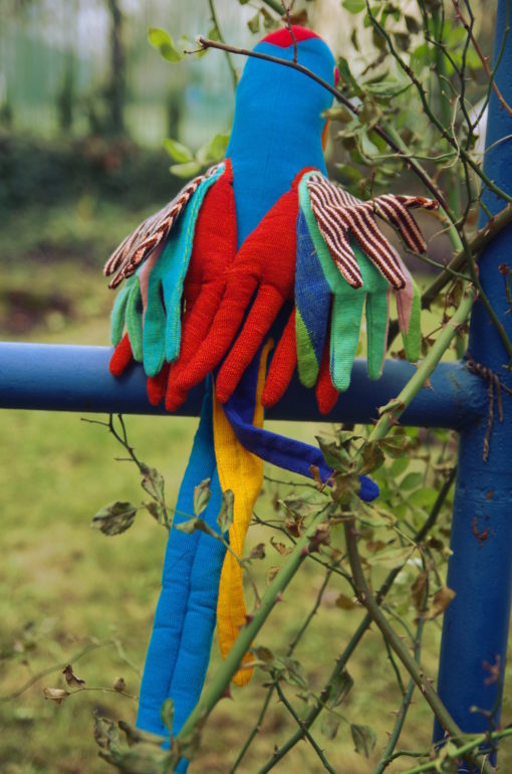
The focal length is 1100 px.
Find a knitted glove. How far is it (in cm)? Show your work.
Position in the image: (177, 285)
Edges: (149, 396), (229, 163)
Size in the image = √((229 - 149)² + (396 - 163)²) = 246 px
Physical size ≈ 22.7 cm
Distance from the camera = focal length × physical size / size in the image = 1100 × 22.7 / 246 = 101.5 cm
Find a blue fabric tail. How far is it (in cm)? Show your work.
Position in the image: (185, 597)
Edges: (179, 769), (209, 380)
Size in the image = √((209 - 179)² + (769 - 380)²) = 390 px
Physical size ≈ 33.7 cm
Distance from the camera = focal length × physical size / size in the image = 1100 × 33.7 / 390 = 95.1 cm
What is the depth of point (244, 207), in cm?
105.4
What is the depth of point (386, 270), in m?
0.96
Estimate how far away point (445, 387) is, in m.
1.06
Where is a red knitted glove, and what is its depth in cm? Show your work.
Position in the image: (197, 282)
Edges: (151, 401), (229, 162)
Size in the image = √((229 - 151)² + (401 - 162)²) = 251 px
Physical size ≈ 23.2 cm
Distance from the camera = focal length × physical size / size in the image = 1100 × 23.2 / 251 = 101.7 cm
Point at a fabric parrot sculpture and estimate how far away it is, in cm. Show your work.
Position in the image: (226, 329)
Edges: (181, 766), (311, 32)
Size in the image = √((311 - 181)² + (766 - 32)²) = 745 px
Physical size ≈ 67.0 cm
Distance from the camera = focal length × physical size / size in the image = 1100 × 67.0 / 745 = 98.9 cm
